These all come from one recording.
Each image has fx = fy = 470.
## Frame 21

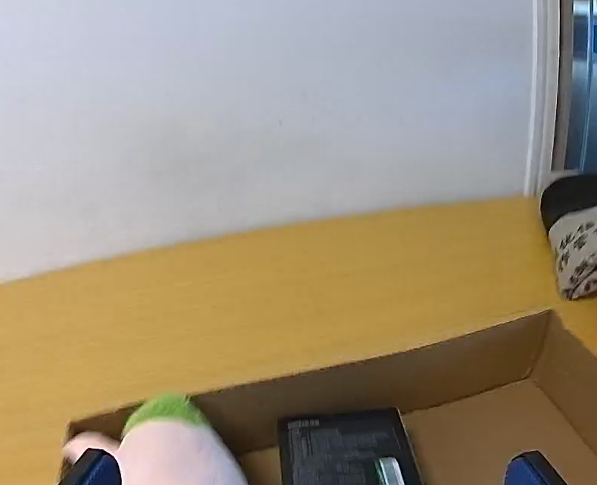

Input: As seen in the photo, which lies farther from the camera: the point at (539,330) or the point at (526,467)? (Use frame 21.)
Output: point at (539,330)
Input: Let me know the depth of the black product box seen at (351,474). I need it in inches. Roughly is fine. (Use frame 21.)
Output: 12
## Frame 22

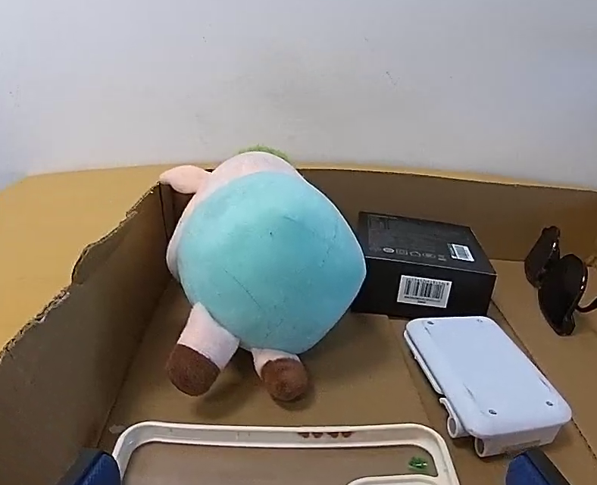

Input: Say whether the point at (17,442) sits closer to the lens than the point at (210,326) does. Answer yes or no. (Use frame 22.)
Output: Yes.
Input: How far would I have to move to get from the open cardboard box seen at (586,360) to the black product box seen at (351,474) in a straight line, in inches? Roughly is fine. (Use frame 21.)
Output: 9
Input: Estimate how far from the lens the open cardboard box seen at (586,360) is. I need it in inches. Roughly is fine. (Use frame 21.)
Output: 14
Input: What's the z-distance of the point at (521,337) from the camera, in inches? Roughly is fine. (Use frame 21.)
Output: 16
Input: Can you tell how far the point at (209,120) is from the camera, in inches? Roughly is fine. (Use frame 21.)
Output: 30
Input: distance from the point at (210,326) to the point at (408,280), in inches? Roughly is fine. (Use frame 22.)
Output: 6
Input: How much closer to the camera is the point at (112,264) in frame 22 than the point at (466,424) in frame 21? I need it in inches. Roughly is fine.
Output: 5
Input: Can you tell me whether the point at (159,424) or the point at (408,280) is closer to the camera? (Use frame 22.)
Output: point at (159,424)
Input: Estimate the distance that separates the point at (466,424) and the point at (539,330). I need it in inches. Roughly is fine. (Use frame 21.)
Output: 5
